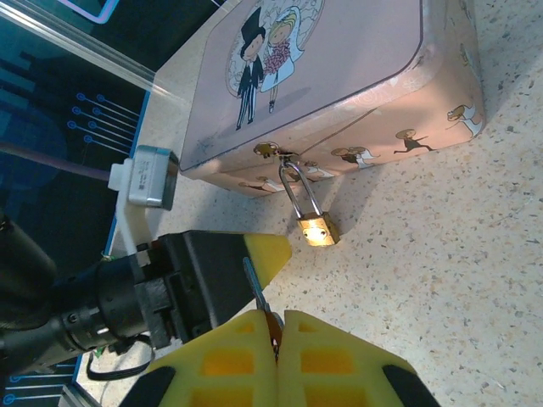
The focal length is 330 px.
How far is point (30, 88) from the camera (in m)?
0.70
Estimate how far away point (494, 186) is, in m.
0.19
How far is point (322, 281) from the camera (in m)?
0.27
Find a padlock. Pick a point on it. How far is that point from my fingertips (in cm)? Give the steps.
Where the fingertips would meet: pixel (277, 330), depth ≈ 9.3 cm
Padlock: pixel (319, 231), depth ≈ 26.0 cm
Ahead = object depth - fingertip depth = 26.0 - 9.3 = 16.7 cm
Right of the fingertips ≈ 3.5 cm
Down from the fingertips ≈ -1.6 cm
Straight-line distance = √(ahead² + right² + down²) = √(16.7² + 3.5² + (-1.6)²) = 17.1 cm
